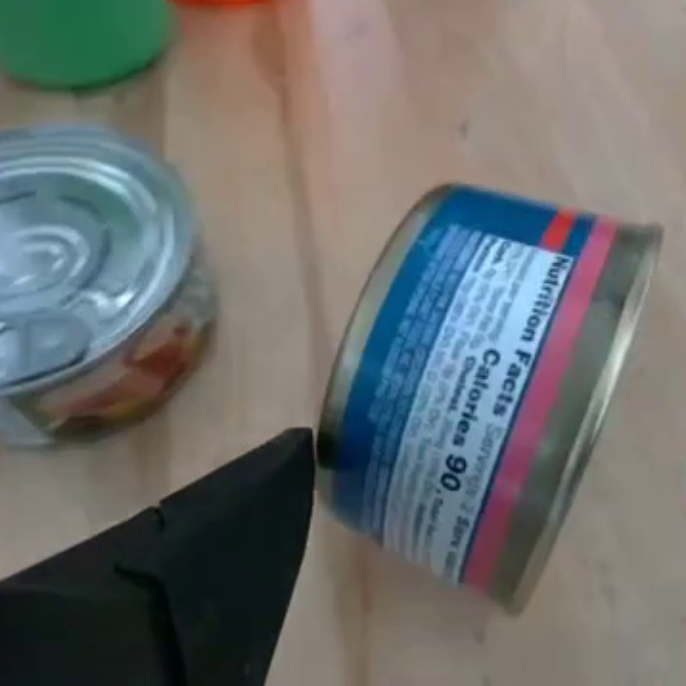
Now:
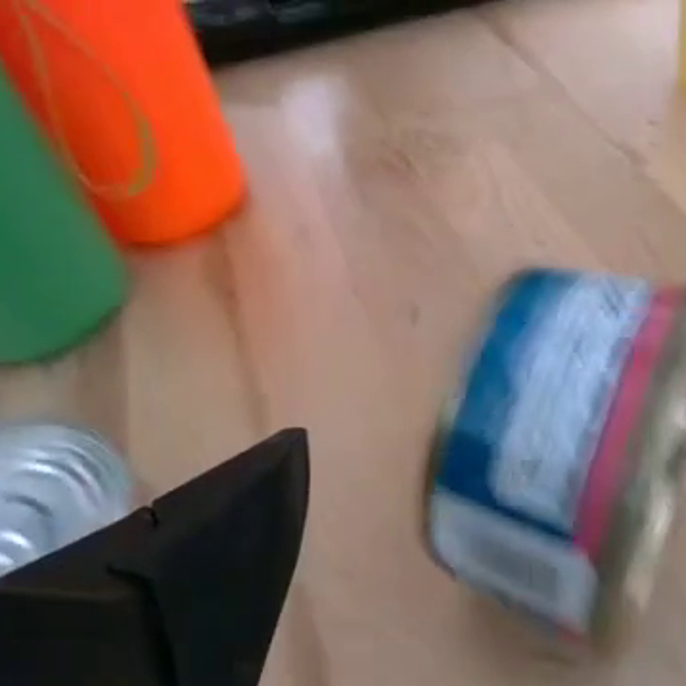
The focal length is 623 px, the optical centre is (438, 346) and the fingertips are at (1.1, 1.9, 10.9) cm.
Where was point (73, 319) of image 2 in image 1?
[118, 54]
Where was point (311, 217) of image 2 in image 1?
[372, 14]
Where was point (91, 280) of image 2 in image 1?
[142, 18]
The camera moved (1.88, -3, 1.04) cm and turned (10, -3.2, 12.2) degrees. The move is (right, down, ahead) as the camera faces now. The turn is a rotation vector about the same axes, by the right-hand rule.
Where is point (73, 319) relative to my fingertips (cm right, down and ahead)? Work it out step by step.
In image 1: (118, 54)
Lens distortion: small
Without the rotation = (118, 54) rotated by (-10, 3.2, -12.2) degrees = (137, 246)
Shift in y = 246 - 319 = -73 px
Pixels from centre = 246 - 346 = -100 px
Depth = (focal length * move down - pixels from centre * move ahead) / shift = (623 * (-3) - (-100) * 1.04) / (-73) = (-1869 - (-104)) / (-73) = -1765 / (-73) = 24.2 cm
Right of the camera = (x - centre x) * depth / focal length = (73 - 438) * 24.2 / 623 = -14.2 cm
Down from the camera = (y - centre y) * depth / focal length = (319 - 346) * 24.2 / 623 = -1.0 cm
Offset = (right, down, depth) - fingertips = (-14.2, -1.0, 24.2) - (1.1, 1.9, 10.9) = (-15.3, -2.9, 13.3) cm
Between the fingers? no
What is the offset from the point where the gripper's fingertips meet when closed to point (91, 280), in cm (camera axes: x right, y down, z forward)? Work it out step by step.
In image 1: (142, 18)
Lens distortion: small
Without the rotation = (142, 18) rotated by (-10, 3.2, -12.2) degrees = (154, 210)
Shift in y = 210 - 280 = -70 px
Pixels from centre = 210 - 346 = -136 px
Depth = (focal length * move down - pixels from centre * move ahead) / shift = (623 * (-3) - (-136) * 1.04) / (-70) = (-1869 - (-141.44)) / (-70) = -1727.56 / (-70) = 24.7 cm
Right of the camera: about -13.9 cm
Down from the camera: about -2.7 cm
Offset = (right, down, depth) - fingertips = (-13.9, -2.7, 24.7) - (1.1, 1.9, 10.9) = (-15.0, -4.6, 13.8) cm
Between the fingers? no
